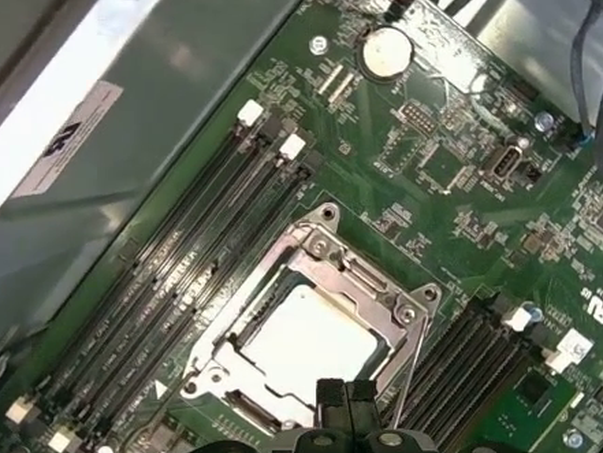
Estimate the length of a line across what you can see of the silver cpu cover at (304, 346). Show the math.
Real size: about 8.3 cm
Endpoints: (247, 417), (371, 263)
Apparent size = sqrt((371 - 247)^2 + (417 - 263)^2) = 198 px
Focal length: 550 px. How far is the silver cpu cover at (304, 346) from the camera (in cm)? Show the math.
Distance from the camera = focal length * real size / apparent size = 550 * 8.3 / 198 = 23.1 cm
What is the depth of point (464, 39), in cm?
22.7
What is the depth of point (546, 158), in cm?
23.2
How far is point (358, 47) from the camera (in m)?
0.223
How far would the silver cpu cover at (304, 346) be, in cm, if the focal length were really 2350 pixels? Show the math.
Distance from the camera = focal length * real size / apparent size = 2350 * 8.3 / 198 = 98.5 cm
